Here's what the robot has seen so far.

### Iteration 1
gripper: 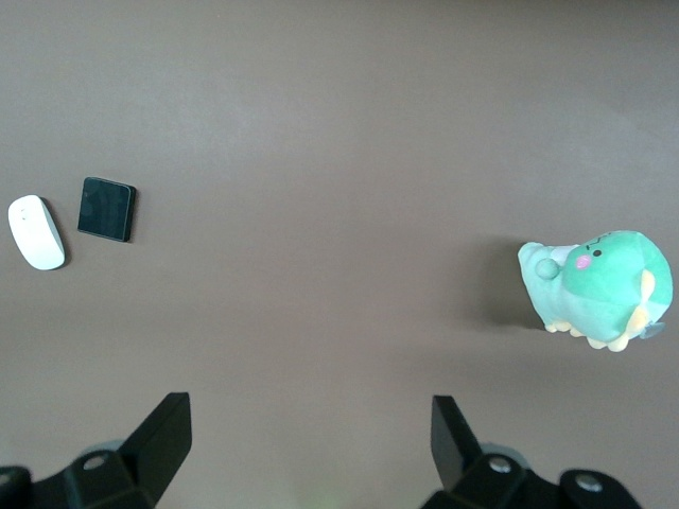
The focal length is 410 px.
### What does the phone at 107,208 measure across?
0.078 metres


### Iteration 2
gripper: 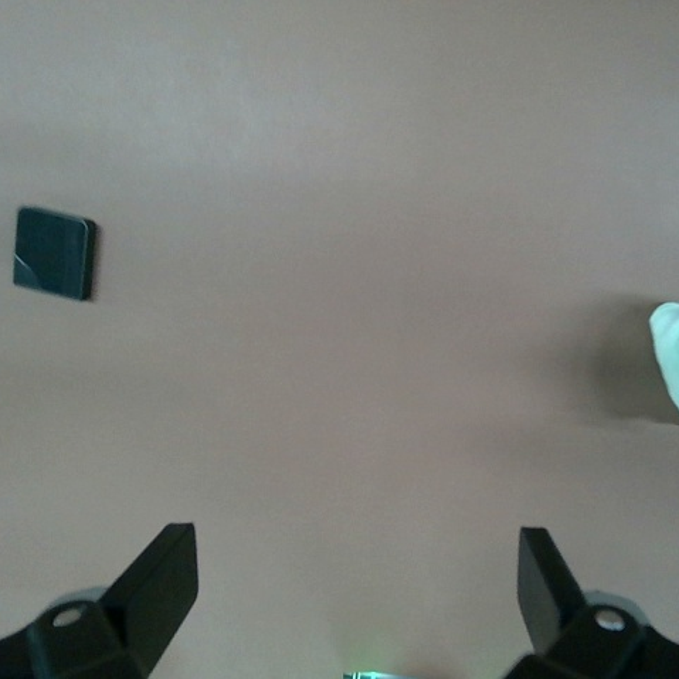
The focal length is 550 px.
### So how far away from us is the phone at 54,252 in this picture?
Looks like 0.549 metres.

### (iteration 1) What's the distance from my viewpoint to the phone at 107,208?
Looks like 0.603 metres.

